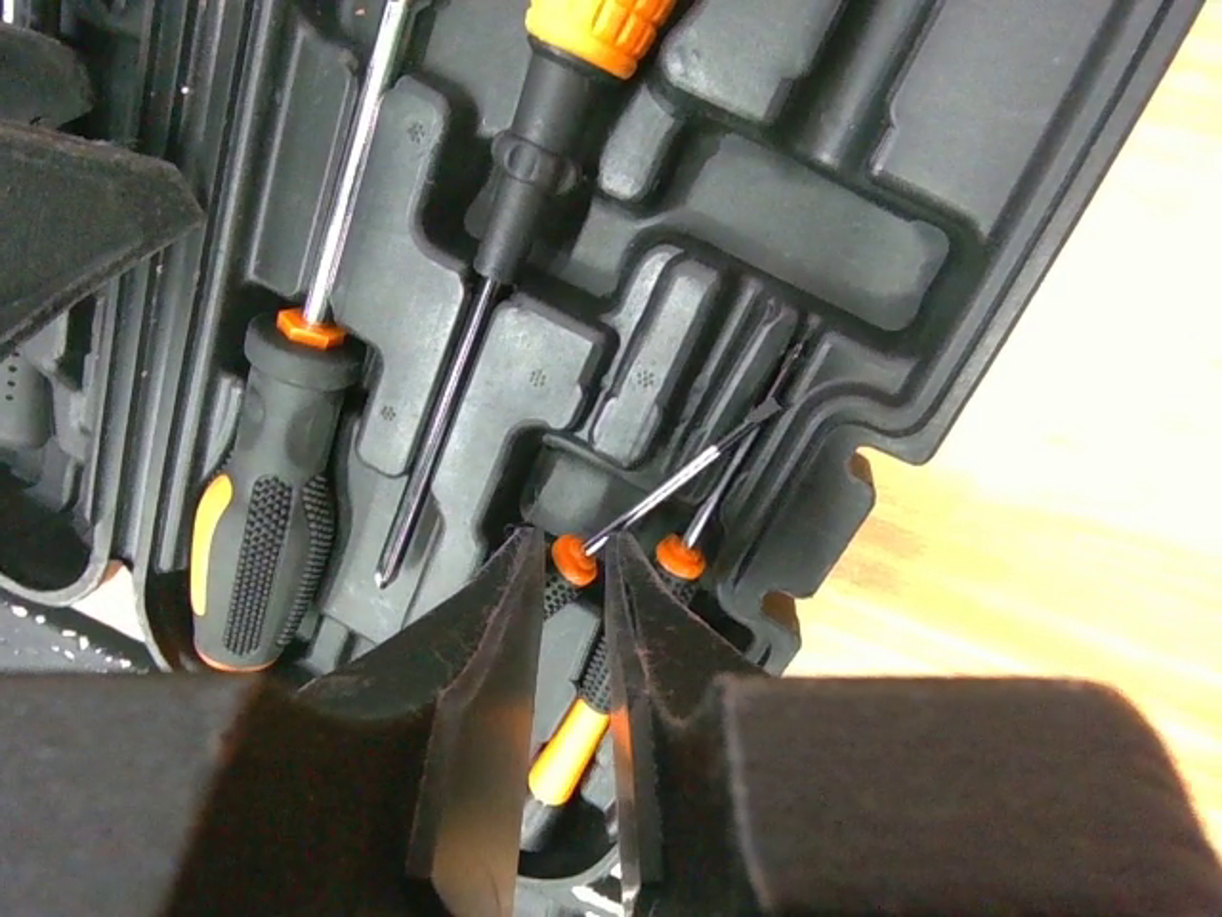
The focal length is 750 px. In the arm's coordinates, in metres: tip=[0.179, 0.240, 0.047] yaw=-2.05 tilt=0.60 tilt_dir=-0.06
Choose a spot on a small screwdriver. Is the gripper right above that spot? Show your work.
Small screwdriver: at (669, 488)
Going straight down, the gripper lands at: (592, 525)
Offset right in the image ≈ 0.019 m
Offset up in the image ≈ 0.012 m
Image right, in the arm's axes = (cos(yaw), sin(yaw)) = (cos(-2.05), sin(-2.05)) = (-0.461, -0.887)
Image up, in the arm's axes = (-sin(yaw), cos(yaw)) = (0.887, -0.461)
Move = offset right × image right + offset up × image up = 0.019 × (-0.461, -0.887) + 0.012 × (0.887, -0.461) = (0.002, -0.022) m
New position = tip + move = (0.179, 0.240) + (0.002, -0.022) = (0.181, 0.218) m
Length of the move = √(0.002² + (-0.022)²) = 0.022 m
Lined up (within 0.02 m)? 0.022 ≥ 0.02, so no
